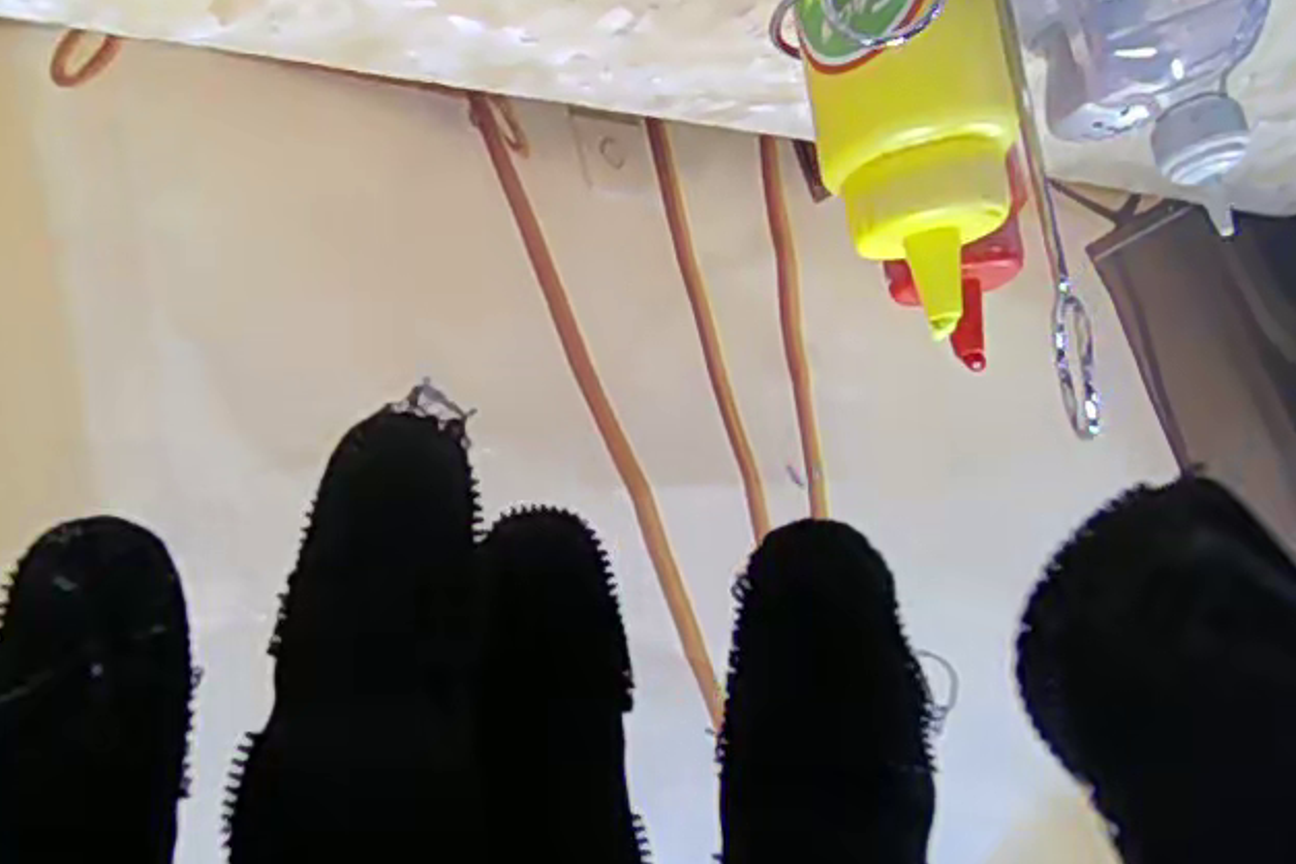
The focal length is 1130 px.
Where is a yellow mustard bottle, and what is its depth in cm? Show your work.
Pixel: (912, 100)
Edge pixels: (811, 97), (1006, 62)
Apparent span = sqrt((1006 - 811)**2 + (97 - 62)**2) = 198 px
Actual span ~ 4.5 cm
Distance from the camera = focal length * actual span / apparent span = 1130 * 4.5 / 198 = 25.7 cm
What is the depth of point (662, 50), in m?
0.44
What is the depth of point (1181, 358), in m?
0.70
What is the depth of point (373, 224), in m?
0.41
